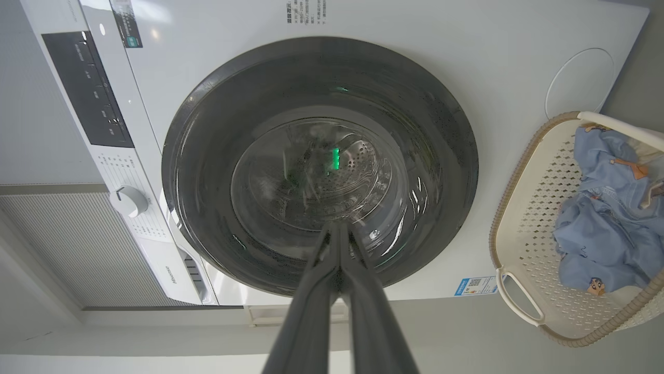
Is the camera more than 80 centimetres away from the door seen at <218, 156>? no
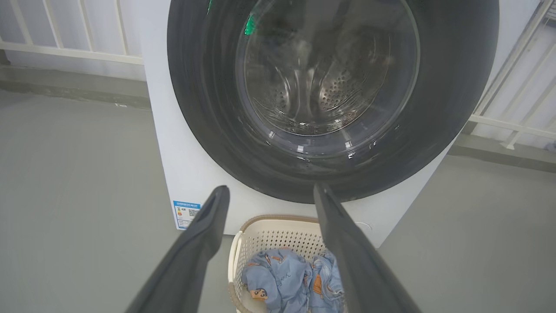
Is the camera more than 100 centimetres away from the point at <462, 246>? no
